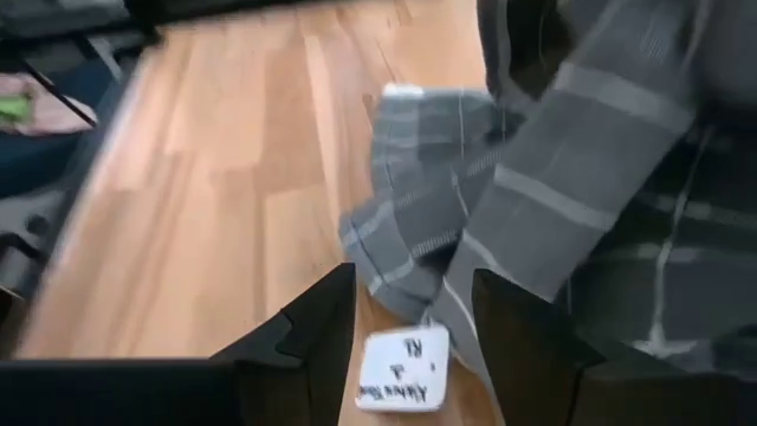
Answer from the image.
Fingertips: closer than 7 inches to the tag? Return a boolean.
True
